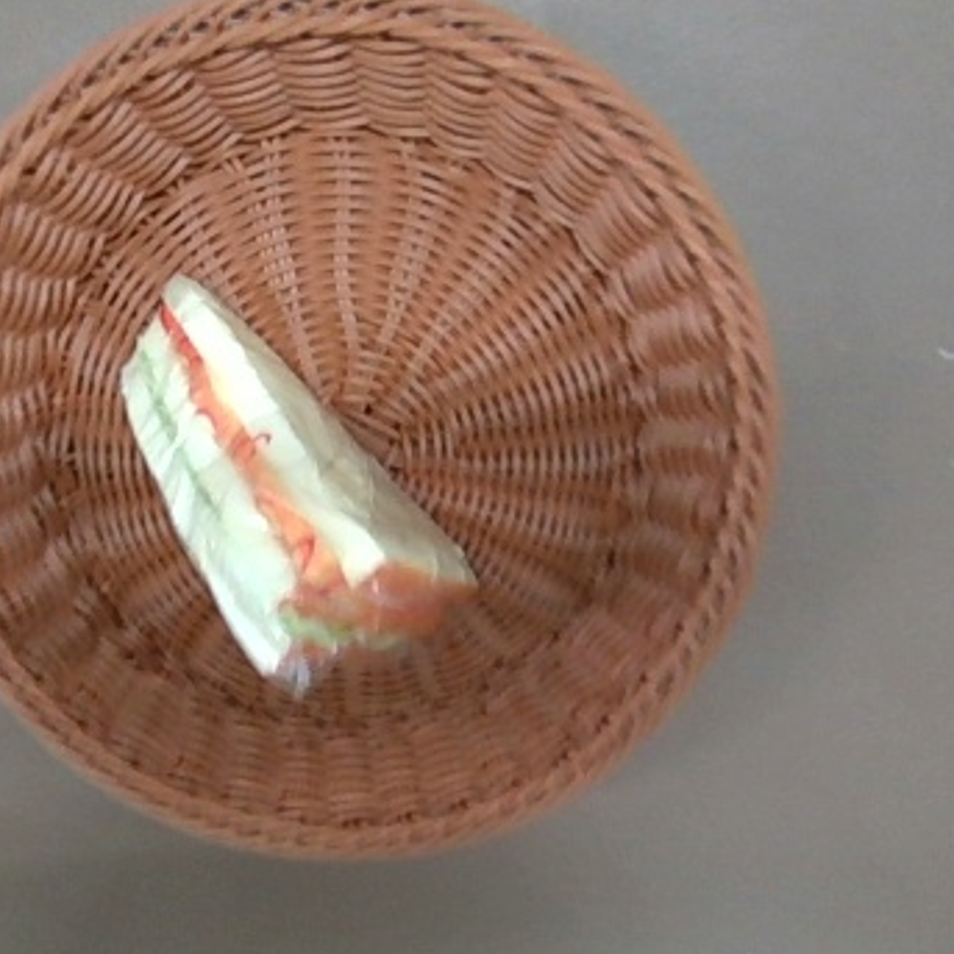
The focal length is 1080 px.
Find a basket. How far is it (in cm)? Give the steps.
Location: (646, 237)
Edges: (27, 106), (650, 729)
Apparent span = √((650 - 27)² + (729 - 106)²) = 881 px
True span ≈ 28.7 cm
Depth = focal length × true span / apparent span = 1080 × 28.7 / 881 = 35.2 cm
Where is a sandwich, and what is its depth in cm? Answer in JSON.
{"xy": [287, 502], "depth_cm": 31.3}
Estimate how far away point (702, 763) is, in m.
0.459
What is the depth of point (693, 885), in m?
0.481
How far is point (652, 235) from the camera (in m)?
0.344
